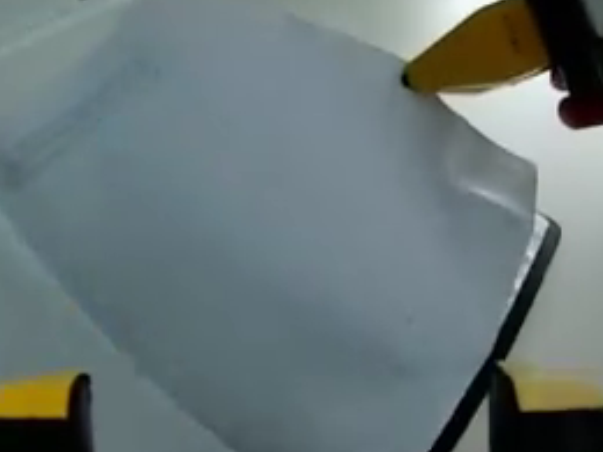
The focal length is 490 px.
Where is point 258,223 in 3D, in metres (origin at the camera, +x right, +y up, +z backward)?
(-0.020, 0.001, -0.230)

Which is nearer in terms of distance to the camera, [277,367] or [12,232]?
[277,367]

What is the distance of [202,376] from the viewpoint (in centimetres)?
17.8

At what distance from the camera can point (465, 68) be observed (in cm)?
14.7

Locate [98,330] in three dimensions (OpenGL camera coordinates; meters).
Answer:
(-0.082, -0.045, -0.186)

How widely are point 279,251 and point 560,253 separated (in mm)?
152

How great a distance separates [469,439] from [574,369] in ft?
0.209

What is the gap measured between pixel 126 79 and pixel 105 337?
198 millimetres

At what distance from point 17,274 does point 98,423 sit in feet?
0.274

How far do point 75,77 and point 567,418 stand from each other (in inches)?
14.07

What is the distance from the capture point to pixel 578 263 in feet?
0.775

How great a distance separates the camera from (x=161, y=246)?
8.47 inches

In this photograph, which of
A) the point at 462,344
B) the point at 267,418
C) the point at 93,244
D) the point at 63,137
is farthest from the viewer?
the point at 63,137

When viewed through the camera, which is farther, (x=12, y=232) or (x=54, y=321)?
(x=12, y=232)

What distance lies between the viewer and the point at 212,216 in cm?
23.1

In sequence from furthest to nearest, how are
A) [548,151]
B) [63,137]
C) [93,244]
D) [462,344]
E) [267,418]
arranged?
1. [548,151]
2. [63,137]
3. [93,244]
4. [462,344]
5. [267,418]

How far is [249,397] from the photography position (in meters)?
0.174

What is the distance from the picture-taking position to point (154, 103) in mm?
294

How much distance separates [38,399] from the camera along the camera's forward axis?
0.291 ft

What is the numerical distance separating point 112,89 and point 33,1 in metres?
0.254

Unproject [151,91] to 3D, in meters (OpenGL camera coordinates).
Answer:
(-0.099, 0.087, -0.302)

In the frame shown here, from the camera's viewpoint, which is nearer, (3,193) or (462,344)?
(462,344)

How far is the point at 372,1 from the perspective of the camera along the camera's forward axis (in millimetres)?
450
